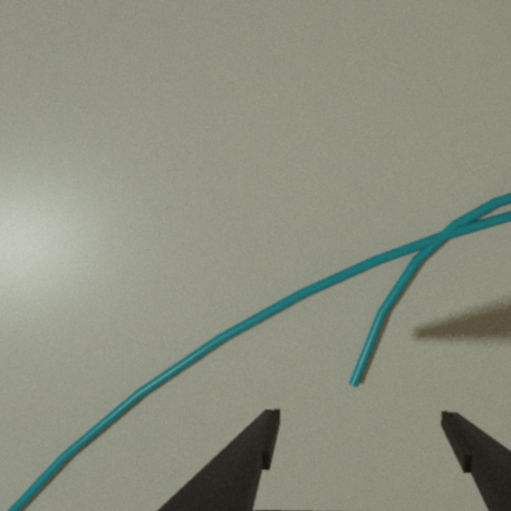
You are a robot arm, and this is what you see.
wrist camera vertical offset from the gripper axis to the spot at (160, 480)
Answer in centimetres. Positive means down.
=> 7.1
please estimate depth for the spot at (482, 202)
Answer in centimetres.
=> 21.4
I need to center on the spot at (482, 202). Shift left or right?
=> right
